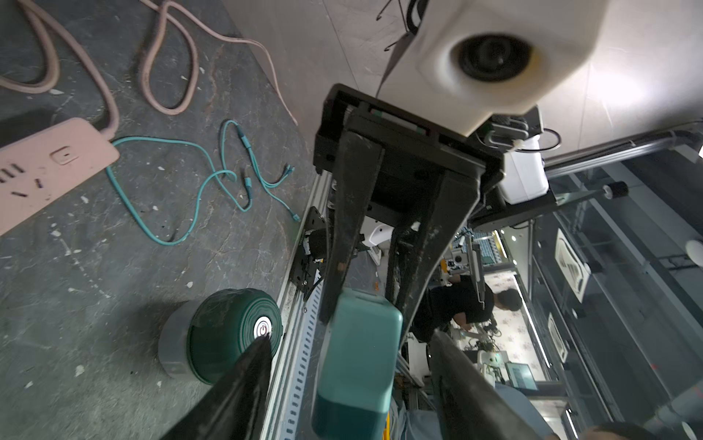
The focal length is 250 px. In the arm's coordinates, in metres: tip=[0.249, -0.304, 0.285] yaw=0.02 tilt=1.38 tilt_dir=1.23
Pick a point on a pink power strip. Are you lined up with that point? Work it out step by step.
Pink power strip: pixel (69, 154)
Going straight down, the gripper lands at: (350, 349)
Error right in the image ≈ -0.091 m
Error up in the image ≈ 0.150 m
Image right, in the arm's axes = (cos(yaw), sin(yaw)) = (cos(0.02), sin(0.02)) = (1.000, 0.020)
Image up, in the arm's axes = (-sin(yaw), cos(yaw)) = (-0.020, 1.000)
Move = error right · image right + error up · image up = -0.091 · (1.000, 0.020) + 0.150 · (-0.020, 1.000) = (-0.094, 0.148) m
Target = tip + move = (0.249, -0.304) + (-0.094, 0.148) = (0.155, -0.156) m
Distance to move = √((-0.094)² + 0.148²) = 0.175 m
Lined up (within 0.02 m)? 0.175 ≥ 0.02, so no
